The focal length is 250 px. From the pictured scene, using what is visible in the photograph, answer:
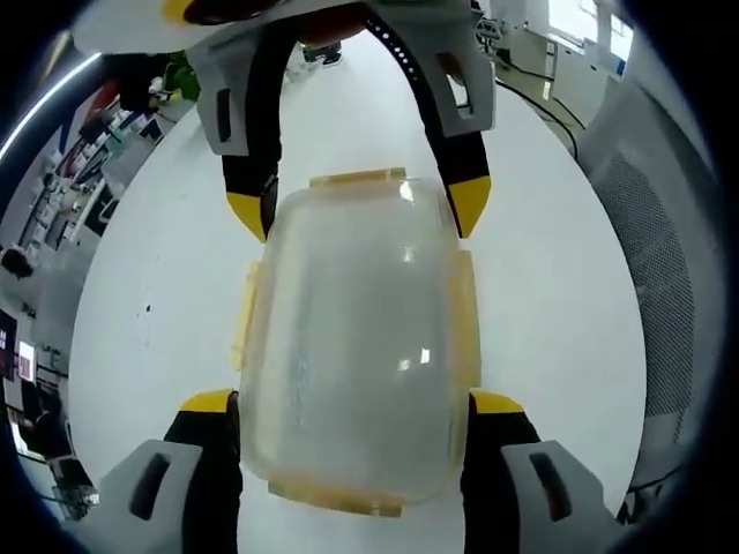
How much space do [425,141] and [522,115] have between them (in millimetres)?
189

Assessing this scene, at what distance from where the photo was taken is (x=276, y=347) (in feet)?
0.438

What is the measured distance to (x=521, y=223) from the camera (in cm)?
18.6

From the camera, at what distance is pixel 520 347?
14.8 cm

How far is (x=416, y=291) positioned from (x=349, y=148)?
22.7 cm

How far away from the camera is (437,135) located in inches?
3.26

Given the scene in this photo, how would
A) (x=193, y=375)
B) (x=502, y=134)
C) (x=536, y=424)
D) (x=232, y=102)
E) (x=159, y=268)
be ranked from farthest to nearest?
(x=159, y=268), (x=502, y=134), (x=193, y=375), (x=536, y=424), (x=232, y=102)

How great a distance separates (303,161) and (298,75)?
0.431 meters

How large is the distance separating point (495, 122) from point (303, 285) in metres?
0.329

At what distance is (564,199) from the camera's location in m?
0.185

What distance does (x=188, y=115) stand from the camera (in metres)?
0.758

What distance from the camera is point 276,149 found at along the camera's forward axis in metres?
0.102

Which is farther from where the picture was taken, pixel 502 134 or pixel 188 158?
pixel 188 158

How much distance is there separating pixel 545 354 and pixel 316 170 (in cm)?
29.9

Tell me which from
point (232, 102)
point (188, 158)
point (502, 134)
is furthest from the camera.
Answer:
point (188, 158)

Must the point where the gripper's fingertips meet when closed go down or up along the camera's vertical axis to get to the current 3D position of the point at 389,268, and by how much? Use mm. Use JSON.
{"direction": "up", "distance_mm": 57}

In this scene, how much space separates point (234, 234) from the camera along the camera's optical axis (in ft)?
0.843

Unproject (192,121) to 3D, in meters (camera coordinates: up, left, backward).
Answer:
(0.643, 0.700, -0.649)

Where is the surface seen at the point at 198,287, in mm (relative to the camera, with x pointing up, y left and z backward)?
(-9, 195, -239)

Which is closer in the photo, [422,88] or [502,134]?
[422,88]

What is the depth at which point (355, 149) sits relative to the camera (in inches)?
10.72

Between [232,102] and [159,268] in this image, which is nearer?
[232,102]

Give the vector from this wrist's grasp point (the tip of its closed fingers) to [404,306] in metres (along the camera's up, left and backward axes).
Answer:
(0.036, -0.025, -0.009)

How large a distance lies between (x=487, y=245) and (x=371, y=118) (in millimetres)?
254

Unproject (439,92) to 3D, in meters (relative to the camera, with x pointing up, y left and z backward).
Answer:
(0.068, -0.027, -0.067)

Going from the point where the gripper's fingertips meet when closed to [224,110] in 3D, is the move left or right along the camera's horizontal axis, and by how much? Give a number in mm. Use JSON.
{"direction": "left", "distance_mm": 56}

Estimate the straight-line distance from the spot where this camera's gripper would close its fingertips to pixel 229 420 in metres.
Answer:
0.072
